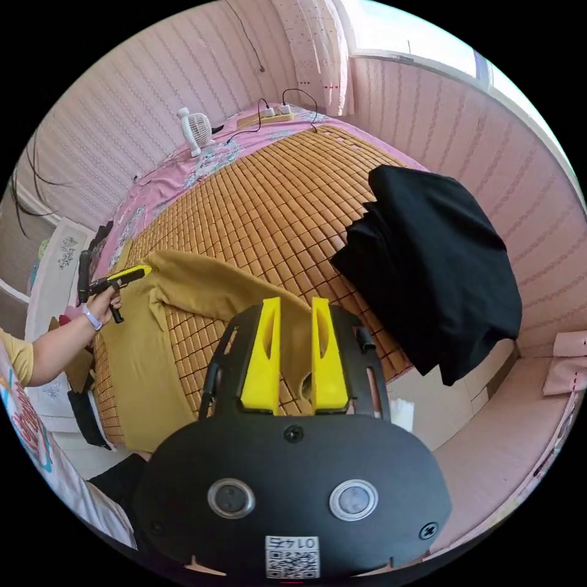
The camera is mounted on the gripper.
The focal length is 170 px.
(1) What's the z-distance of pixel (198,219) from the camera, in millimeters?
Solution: 431 millimeters.
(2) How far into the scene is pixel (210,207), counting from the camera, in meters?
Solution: 0.434 meters.
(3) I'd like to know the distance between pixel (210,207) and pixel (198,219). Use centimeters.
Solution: 4.9 centimeters.
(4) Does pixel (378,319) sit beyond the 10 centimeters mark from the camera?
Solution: Yes.
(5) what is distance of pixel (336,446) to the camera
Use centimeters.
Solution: 3.9 centimeters.
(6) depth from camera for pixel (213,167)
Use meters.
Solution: 0.528 meters.
